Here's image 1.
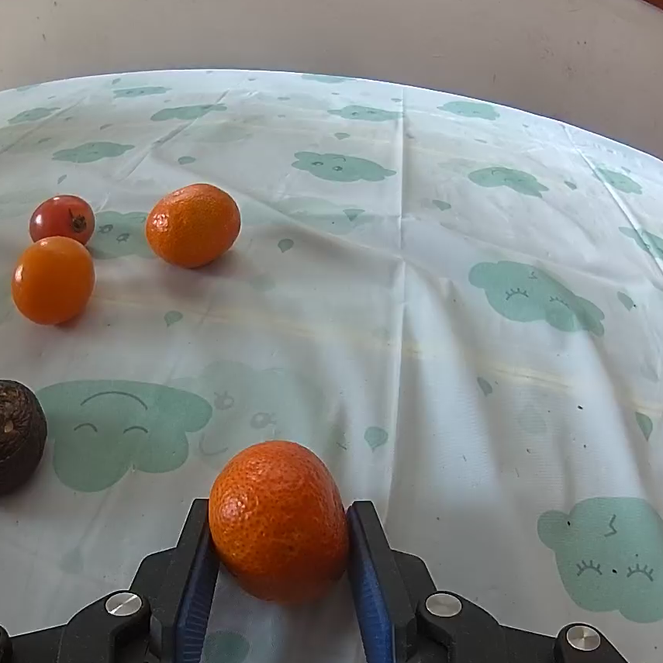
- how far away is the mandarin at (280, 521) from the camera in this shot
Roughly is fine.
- about 9 centimetres
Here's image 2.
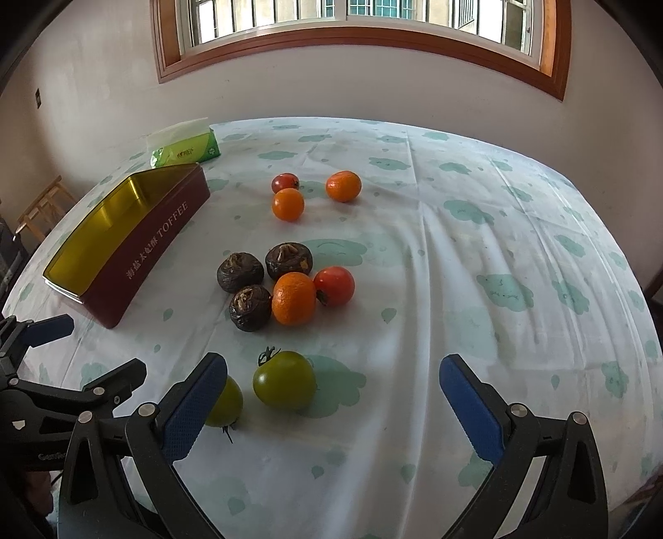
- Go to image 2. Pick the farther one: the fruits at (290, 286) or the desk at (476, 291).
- the desk
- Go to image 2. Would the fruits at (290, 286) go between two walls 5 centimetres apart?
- yes
